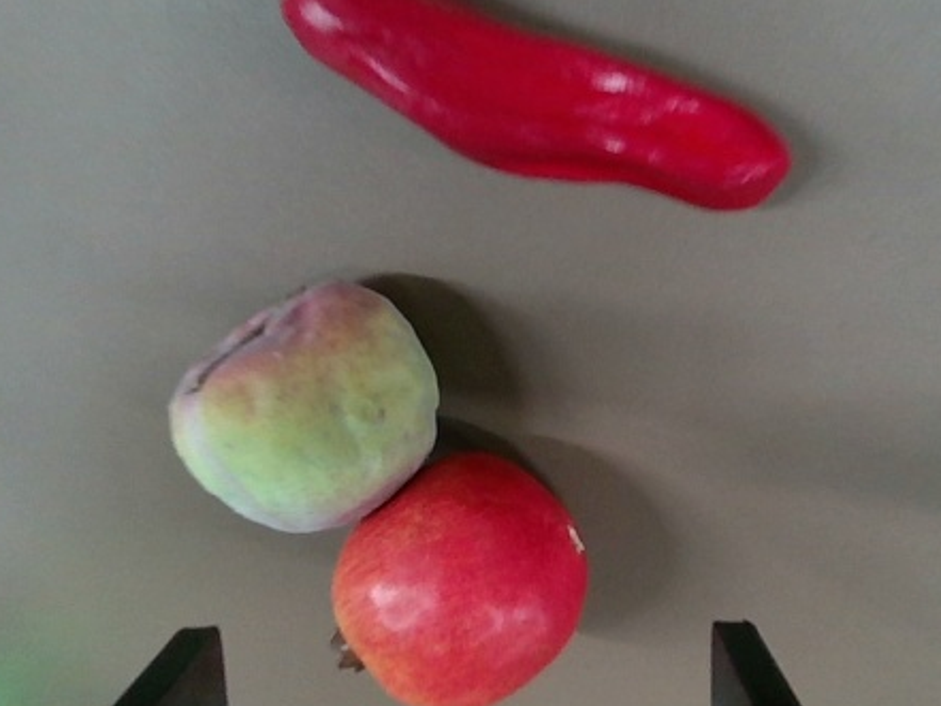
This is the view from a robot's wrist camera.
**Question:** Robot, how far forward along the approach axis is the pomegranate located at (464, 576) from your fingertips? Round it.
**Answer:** approximately 0.07 m

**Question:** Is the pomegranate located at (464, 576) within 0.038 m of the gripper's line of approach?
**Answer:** yes

